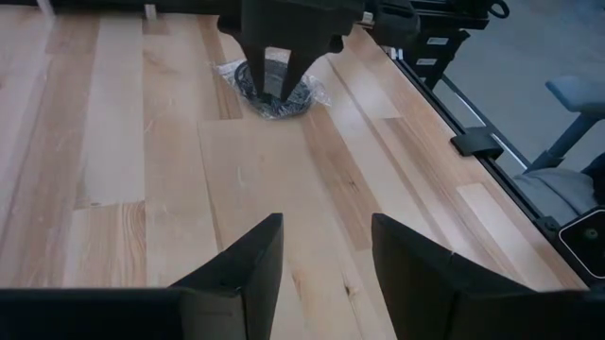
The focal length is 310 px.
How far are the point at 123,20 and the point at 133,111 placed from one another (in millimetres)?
171

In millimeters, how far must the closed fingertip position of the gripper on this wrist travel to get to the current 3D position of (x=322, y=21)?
105

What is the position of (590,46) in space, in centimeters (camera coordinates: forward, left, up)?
(293.3, -276.4, 121.9)

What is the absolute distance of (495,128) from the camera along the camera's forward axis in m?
1.85

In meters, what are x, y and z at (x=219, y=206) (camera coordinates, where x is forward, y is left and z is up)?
(0.227, 0.063, -0.025)

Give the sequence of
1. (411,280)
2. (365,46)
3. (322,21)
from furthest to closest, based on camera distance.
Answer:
(365,46), (322,21), (411,280)

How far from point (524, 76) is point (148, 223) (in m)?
2.89

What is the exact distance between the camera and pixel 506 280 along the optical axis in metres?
0.06

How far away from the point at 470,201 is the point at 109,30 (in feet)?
1.39

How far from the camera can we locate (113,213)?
20.7 centimetres

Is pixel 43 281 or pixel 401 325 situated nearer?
pixel 401 325

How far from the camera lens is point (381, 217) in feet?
0.34

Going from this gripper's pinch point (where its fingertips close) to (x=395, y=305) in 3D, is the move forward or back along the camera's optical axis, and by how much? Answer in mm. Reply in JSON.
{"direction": "back", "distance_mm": 24}

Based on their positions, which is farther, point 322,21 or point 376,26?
point 376,26

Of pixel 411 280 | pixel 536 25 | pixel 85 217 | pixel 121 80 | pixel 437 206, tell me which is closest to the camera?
pixel 411 280

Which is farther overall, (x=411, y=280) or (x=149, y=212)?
(x=149, y=212)

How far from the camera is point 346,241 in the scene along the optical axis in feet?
0.75

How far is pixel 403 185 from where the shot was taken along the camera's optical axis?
27.7 cm

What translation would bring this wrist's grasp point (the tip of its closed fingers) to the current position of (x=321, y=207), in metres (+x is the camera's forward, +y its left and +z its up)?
(0.134, -0.004, -0.008)

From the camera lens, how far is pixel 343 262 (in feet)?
0.71

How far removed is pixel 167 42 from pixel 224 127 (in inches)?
6.12

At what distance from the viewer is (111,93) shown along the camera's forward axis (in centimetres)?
28.0

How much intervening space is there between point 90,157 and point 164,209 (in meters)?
0.08

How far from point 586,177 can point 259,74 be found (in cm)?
76.8

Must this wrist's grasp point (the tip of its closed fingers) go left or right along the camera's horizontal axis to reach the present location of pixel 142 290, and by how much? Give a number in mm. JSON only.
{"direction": "left", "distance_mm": 29}

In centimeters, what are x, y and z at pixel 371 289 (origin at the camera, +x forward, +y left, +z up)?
(20.8, -4.6, -8.0)

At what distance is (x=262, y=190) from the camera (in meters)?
0.24
